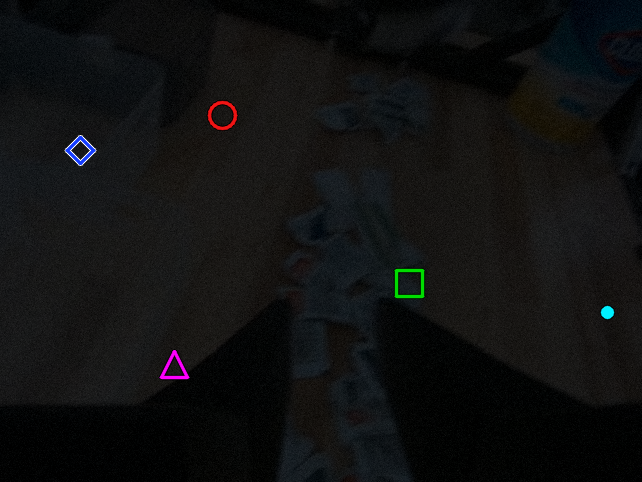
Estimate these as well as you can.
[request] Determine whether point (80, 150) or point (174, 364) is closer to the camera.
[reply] Point (174, 364)
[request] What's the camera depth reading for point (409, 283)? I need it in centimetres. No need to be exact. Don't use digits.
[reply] Thirty-nine centimetres
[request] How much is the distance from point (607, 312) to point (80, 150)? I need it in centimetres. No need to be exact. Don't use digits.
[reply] Fifty-three centimetres
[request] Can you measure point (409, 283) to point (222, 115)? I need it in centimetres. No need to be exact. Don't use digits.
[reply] Twenty-eight centimetres
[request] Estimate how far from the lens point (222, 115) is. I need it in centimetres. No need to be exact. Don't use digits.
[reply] Forty-nine centimetres
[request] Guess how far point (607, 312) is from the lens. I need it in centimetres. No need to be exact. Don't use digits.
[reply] Forty-three centimetres
